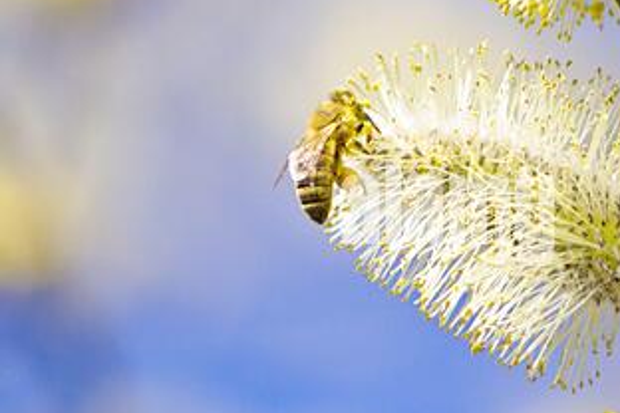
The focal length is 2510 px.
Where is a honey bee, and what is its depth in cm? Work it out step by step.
Position in the image: (326, 153)
Edges: (307, 213), (348, 92)
Size in pixels = √((348 - 307)² + (213 - 92)²) = 128 px
Real size ≈ 1.3 cm
Depth = focal length × real size / size in pixels = 2510 × 1.3 / 128 = 25.5 cm
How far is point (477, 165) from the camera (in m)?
0.248
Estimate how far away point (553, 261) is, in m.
0.246
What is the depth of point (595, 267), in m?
0.247
